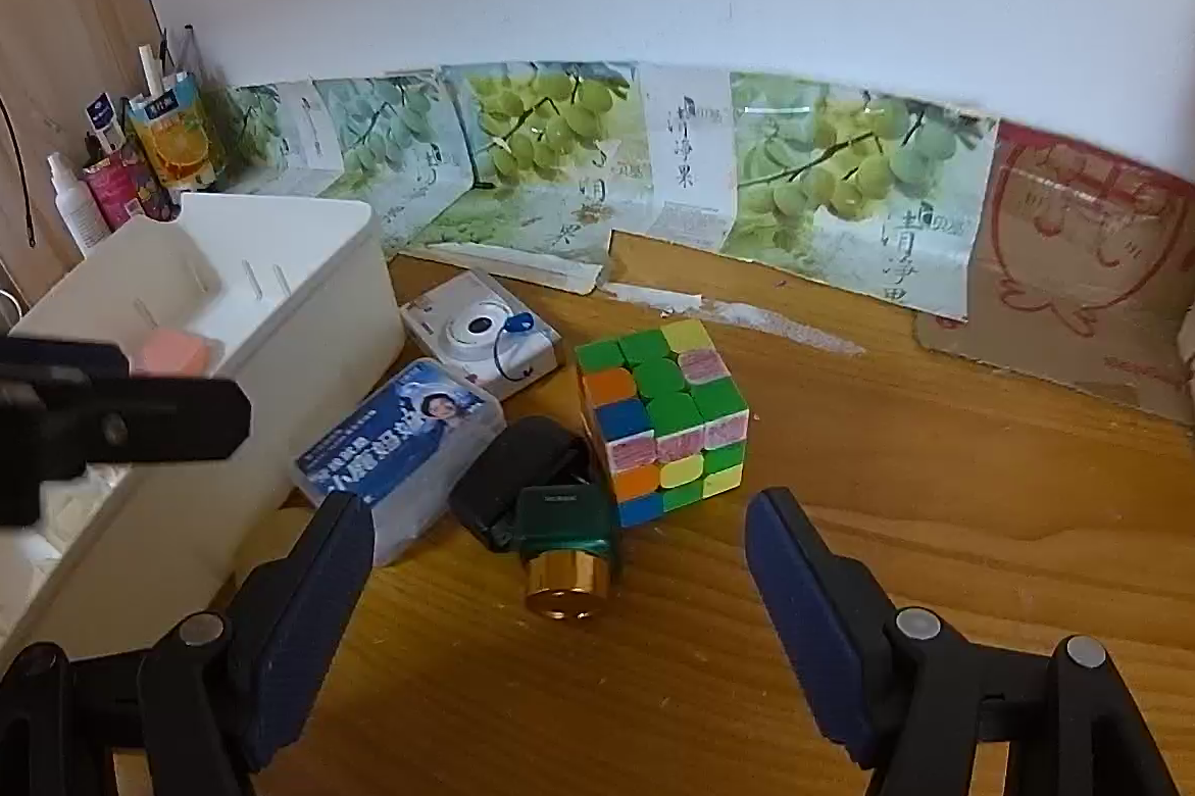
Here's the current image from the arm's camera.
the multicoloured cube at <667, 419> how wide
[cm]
5.6 cm
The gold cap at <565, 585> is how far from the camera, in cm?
20.2 cm
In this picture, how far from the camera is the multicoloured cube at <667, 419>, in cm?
22.0 cm
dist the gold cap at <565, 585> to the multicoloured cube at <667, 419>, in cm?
6.8 cm
